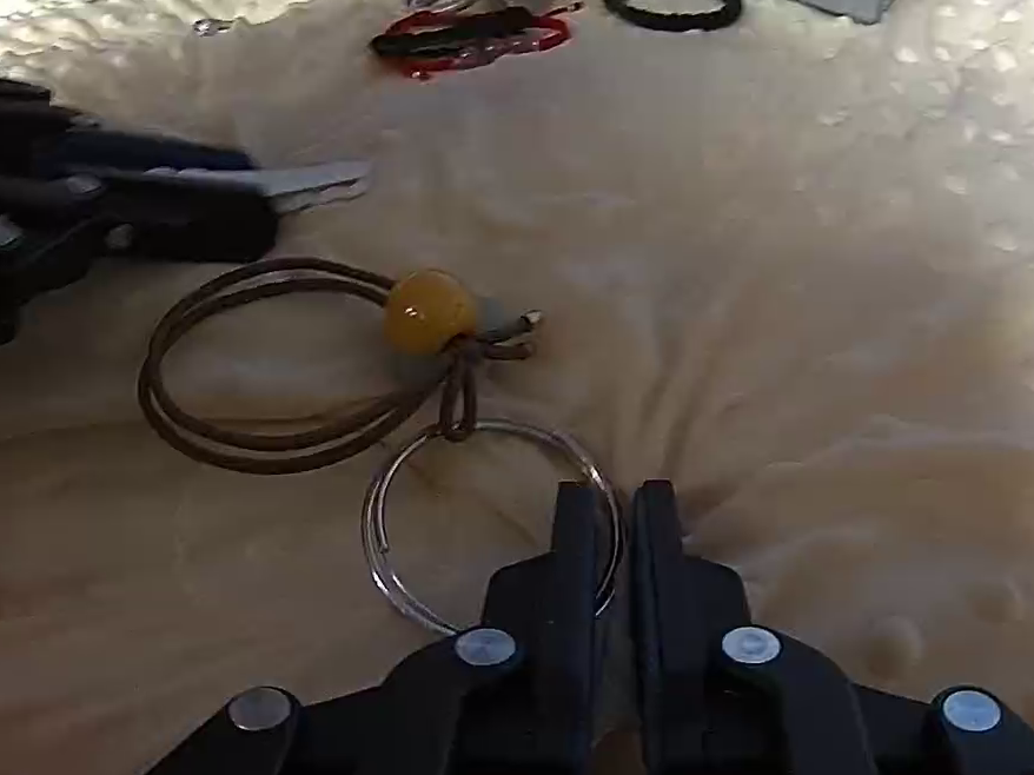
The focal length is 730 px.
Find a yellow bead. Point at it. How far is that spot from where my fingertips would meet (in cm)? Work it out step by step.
Where the fingertips would meet: at (606, 520), depth ≈ 12.9 cm
Yellow bead: at (429, 305), depth ≈ 13.1 cm
Forward = object depth − fingertip depth = 13.1 − 12.9 = 0.2 cm
Right of the fingertips ≈ -3.3 cm
Down from the fingertips ≈ -3.9 cm
Distance = √(forward² + right² + down²) = √(0.2² + (-3.3)² + (-3.9)²) = 5.1 cm
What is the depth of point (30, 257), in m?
0.092
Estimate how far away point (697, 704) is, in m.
0.072
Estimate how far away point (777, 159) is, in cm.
18.5
